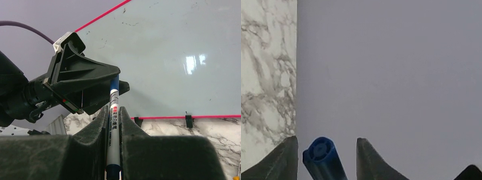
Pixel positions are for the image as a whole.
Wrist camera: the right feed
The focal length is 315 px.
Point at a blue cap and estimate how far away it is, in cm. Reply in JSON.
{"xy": [326, 167], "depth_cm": 13.0}
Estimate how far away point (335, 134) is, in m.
0.801
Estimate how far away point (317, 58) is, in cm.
85.1
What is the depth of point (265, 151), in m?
0.618
